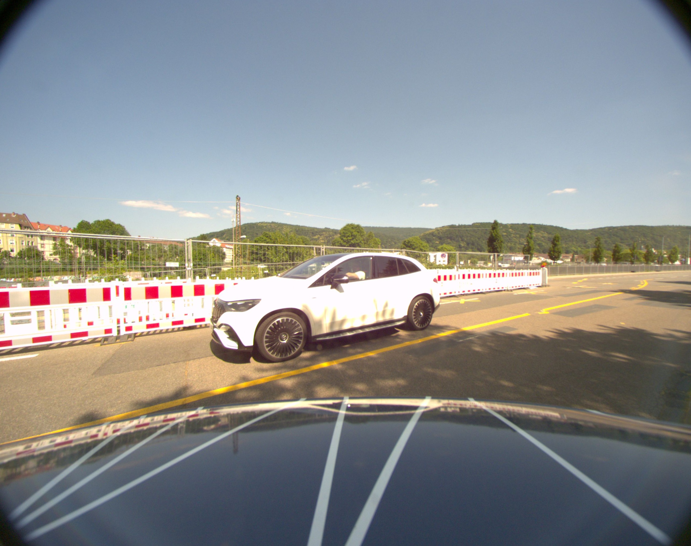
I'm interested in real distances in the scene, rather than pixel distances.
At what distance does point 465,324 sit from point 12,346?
8.82m

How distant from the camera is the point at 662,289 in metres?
14.2

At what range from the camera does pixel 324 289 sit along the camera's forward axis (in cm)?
398

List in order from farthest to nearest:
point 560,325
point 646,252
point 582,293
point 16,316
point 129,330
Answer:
1. point 646,252
2. point 582,293
3. point 560,325
4. point 129,330
5. point 16,316

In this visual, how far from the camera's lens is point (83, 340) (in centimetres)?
440

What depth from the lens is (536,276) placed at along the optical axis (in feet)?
46.7

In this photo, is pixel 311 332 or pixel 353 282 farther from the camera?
pixel 353 282

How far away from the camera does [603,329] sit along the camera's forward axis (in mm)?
6023

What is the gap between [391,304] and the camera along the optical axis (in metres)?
4.64

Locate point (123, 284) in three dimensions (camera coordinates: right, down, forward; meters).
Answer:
(-17.87, 0.72, 19.40)

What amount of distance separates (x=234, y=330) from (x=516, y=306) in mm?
9296

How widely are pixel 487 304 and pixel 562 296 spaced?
5.18 meters

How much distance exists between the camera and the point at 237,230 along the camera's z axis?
30399 mm

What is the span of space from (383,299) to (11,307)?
19.0ft

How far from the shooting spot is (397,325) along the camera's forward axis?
4.77m

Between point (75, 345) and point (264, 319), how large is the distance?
3.52 metres

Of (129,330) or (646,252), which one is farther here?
(646,252)

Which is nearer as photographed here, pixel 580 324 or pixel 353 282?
pixel 353 282

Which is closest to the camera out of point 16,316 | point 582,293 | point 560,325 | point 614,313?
point 16,316

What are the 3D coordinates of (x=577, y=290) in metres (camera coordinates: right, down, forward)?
(12.97, 0.84, 13.62)

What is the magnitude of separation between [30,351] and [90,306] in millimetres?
923

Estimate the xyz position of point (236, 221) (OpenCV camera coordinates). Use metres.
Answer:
(-13.79, -6.79, 30.37)

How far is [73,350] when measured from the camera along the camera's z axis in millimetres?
4344
